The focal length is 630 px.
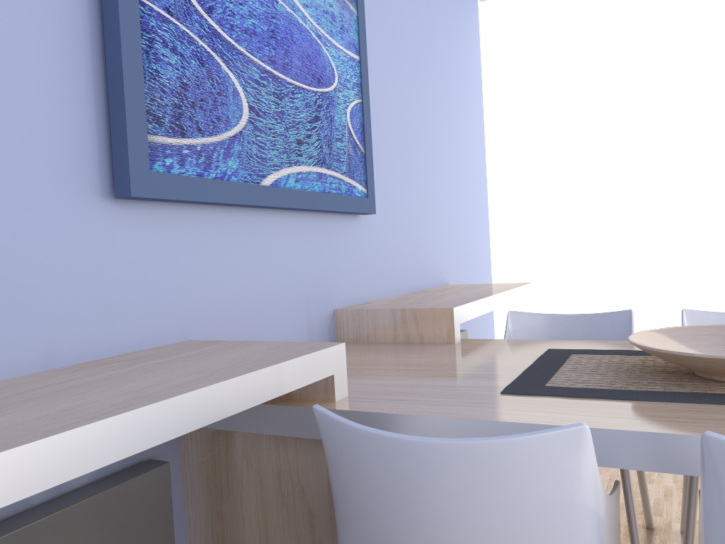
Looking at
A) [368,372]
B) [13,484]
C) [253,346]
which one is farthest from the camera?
[368,372]

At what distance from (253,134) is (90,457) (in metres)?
1.17

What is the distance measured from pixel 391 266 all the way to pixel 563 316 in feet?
2.58

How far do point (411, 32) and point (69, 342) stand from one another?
239cm

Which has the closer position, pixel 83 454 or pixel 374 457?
pixel 83 454

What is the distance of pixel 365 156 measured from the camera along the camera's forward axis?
244 cm

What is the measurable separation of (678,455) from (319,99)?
1.57 metres

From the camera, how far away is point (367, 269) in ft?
8.44

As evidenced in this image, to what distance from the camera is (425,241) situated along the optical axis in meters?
3.17

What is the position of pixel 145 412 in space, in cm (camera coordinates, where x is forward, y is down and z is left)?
(89, 20, 31)

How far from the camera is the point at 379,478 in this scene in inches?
37.6

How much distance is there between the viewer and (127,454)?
0.86 m

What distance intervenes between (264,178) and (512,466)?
122 cm

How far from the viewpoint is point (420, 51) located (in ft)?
10.5

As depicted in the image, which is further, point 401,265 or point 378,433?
point 401,265

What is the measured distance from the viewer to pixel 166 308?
1.56 meters

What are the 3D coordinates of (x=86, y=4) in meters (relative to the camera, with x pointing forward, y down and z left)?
(1.38, -0.59, 0.61)

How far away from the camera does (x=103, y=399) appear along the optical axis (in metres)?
0.96

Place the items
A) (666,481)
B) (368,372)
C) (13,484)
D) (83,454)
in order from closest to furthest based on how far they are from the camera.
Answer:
(13,484) → (83,454) → (368,372) → (666,481)

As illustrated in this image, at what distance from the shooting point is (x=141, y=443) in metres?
0.88

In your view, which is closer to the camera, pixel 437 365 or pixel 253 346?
pixel 253 346

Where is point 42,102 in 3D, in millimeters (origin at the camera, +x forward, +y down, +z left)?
(1278, -345, 652)

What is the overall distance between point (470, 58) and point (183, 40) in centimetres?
280
